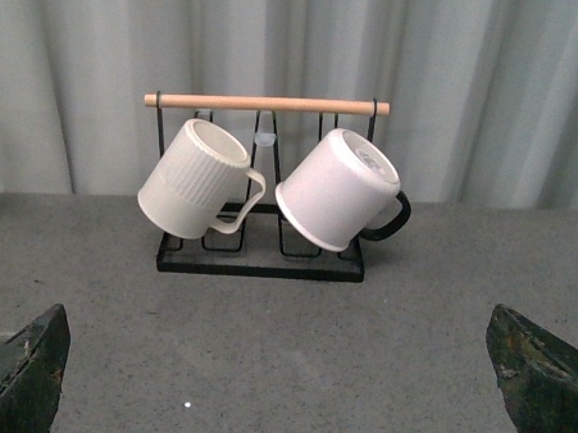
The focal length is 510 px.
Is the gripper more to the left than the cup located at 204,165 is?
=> No
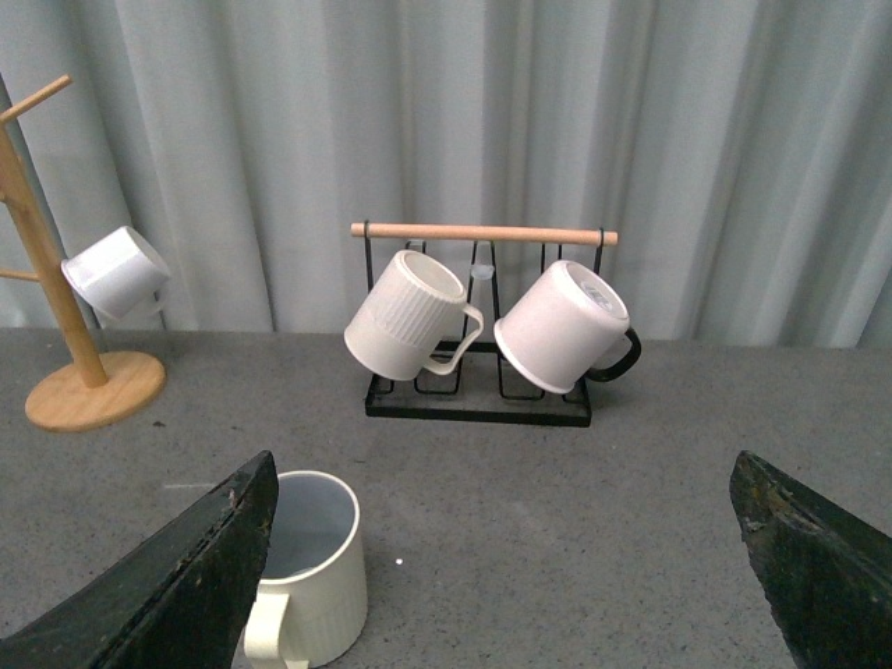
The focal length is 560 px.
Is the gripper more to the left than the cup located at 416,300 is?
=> No
